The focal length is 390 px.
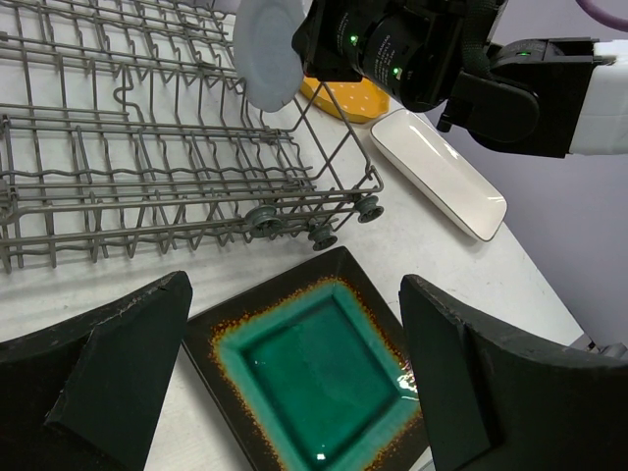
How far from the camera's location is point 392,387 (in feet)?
1.247

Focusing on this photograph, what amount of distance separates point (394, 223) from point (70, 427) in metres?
0.497

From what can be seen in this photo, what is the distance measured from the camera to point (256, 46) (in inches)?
18.30

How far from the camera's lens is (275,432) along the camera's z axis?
12.11 inches

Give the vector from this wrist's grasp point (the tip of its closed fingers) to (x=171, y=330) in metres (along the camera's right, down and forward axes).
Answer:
(-0.041, 0.014, -0.018)

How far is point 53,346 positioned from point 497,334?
0.309ft

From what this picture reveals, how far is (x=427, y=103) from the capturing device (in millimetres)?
271

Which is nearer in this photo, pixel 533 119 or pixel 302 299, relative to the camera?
pixel 533 119

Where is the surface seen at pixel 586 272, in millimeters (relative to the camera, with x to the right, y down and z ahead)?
(465, 55, 633)

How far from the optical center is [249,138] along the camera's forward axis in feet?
1.626

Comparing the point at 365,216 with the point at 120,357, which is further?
the point at 365,216

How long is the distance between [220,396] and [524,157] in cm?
64.8

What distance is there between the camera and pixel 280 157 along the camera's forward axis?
19.82 inches

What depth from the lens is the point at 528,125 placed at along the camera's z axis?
23.0 centimetres

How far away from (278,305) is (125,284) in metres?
0.137

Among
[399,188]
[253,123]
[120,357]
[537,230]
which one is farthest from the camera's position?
[537,230]

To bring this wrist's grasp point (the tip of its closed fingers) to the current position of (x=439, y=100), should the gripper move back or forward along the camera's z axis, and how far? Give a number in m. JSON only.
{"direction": "forward", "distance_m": 0.119}

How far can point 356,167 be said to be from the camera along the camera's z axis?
569 millimetres

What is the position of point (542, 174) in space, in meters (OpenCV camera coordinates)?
(0.406, -0.112, 0.658)

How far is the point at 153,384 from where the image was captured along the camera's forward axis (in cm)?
11.8

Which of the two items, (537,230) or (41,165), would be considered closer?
(41,165)

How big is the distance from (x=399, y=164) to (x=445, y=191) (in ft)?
0.369

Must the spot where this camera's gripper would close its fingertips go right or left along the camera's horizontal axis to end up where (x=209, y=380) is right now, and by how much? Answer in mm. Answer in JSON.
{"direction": "left", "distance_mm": 71}

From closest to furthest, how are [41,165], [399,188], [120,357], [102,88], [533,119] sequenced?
[120,357] < [533,119] < [41,165] < [102,88] < [399,188]

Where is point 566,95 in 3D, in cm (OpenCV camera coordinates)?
(15.2, -8.4, 22.2)

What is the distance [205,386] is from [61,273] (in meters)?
0.151

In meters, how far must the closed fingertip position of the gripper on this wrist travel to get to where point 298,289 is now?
0.238
